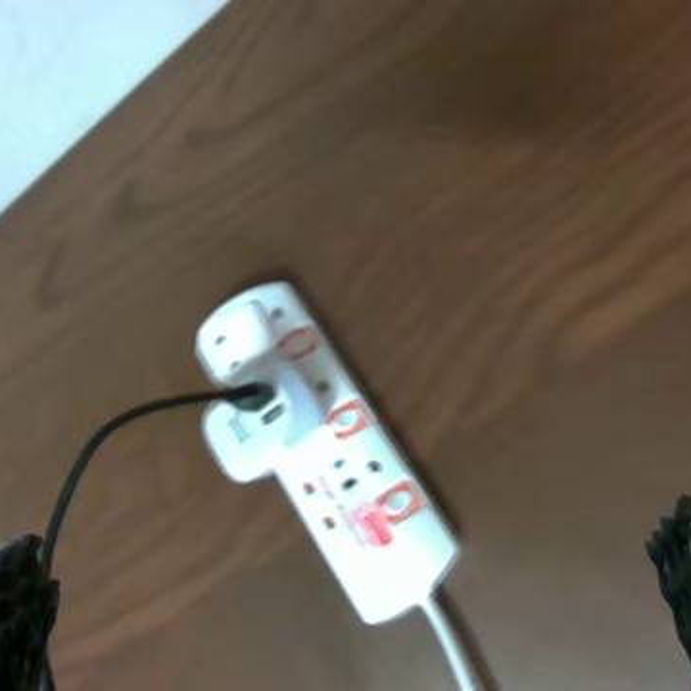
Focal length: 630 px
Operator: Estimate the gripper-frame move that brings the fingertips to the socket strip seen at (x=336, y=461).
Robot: right: 0.1 inches / down: 5.3 inches / forward: 8.6 inches
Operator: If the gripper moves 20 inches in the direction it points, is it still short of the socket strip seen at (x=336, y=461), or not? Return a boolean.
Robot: false
